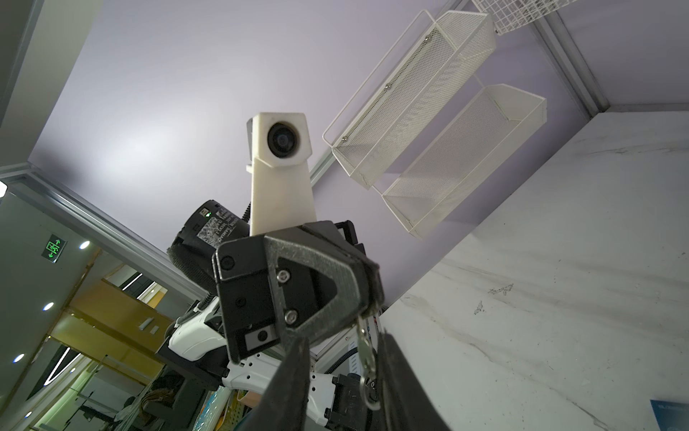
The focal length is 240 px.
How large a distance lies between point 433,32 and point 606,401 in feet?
1.989

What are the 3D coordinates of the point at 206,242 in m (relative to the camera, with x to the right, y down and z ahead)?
(-0.114, 0.027, 0.204)

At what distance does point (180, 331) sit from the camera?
373 mm

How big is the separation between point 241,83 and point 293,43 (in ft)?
0.461

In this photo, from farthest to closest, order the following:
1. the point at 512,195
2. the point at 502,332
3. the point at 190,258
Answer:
the point at 512,195
the point at 502,332
the point at 190,258

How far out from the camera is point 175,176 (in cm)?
60.6

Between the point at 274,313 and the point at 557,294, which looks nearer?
the point at 274,313

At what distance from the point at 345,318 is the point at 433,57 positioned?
1.866ft

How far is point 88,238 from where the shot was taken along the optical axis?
64.8 cm

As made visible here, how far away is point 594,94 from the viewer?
0.552 meters

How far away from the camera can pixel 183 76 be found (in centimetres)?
53.6

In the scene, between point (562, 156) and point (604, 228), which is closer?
point (604, 228)

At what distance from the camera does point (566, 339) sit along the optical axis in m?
0.351

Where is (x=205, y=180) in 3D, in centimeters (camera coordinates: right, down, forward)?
(-34.2, -6.6, 61.0)

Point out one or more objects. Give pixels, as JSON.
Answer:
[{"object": "key", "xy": [364, 348]}]

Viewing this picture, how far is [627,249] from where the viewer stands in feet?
1.181

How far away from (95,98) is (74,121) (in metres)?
0.078

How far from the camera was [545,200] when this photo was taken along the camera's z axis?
0.513 metres
